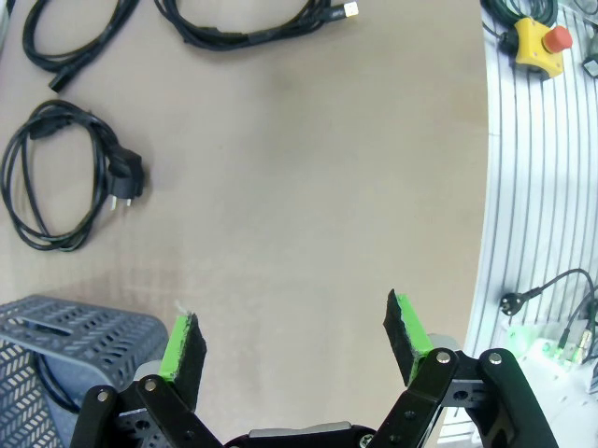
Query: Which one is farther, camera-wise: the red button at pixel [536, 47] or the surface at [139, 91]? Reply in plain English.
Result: Comparing the surface at [139, 91] and the red button at pixel [536, 47], the more distant object is the red button at pixel [536, 47].
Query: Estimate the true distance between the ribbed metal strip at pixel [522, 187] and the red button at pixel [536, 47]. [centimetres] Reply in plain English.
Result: The red button at pixel [536, 47] lies at a distance from the ribbed metal strip at pixel [522, 187] of about 21.9 centimetres.
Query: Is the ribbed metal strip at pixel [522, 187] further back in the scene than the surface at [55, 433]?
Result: yes
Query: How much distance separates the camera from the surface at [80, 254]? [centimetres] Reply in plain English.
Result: From the viewpoint of this photo, the surface at [80, 254] is 30.6 centimetres away.
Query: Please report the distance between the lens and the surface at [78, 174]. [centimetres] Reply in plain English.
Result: The surface at [78, 174] sits 29.6 centimetres from the camera.
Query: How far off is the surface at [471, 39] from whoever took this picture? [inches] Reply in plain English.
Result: The surface at [471, 39] appears at a camera distance of 11.0 inches.
